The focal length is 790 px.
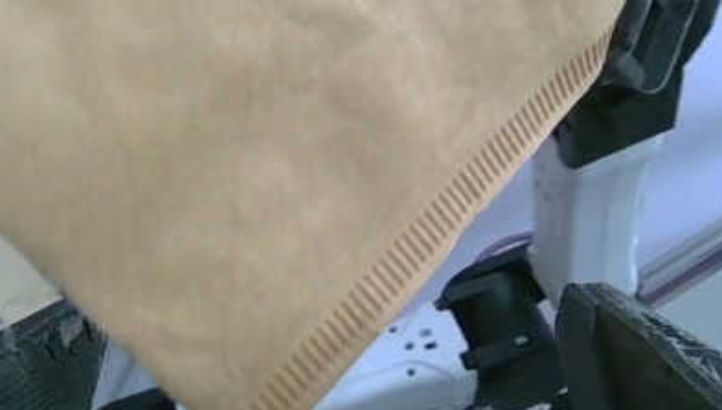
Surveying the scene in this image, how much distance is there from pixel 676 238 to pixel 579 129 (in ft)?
1.579

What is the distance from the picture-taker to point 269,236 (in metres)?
0.109

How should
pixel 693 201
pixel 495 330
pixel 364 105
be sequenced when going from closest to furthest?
pixel 364 105 < pixel 495 330 < pixel 693 201

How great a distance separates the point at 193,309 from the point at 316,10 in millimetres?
43

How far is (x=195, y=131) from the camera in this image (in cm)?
9.9

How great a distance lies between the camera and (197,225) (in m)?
0.103

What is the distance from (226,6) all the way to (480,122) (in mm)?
48

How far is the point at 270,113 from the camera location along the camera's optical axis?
105mm

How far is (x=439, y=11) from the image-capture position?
0.385ft

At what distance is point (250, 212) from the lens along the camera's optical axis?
10.7cm

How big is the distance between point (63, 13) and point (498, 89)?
68mm

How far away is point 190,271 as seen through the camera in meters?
0.104

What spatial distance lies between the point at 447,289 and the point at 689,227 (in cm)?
34.6

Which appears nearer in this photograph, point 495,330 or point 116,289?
point 116,289

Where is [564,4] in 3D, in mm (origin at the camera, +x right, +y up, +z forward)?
(34, 34, 131)

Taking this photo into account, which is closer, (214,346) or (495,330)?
(214,346)

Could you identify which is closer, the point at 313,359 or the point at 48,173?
the point at 48,173

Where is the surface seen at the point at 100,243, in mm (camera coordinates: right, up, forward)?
(-32, -5, 97)

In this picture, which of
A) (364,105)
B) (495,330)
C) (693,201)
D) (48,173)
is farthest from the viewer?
(693,201)

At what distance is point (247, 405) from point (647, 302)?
73.4cm

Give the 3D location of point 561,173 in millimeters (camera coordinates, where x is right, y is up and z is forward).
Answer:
(104, 17, 407)

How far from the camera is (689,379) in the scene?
10.0 centimetres

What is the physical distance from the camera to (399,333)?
55.0 centimetres
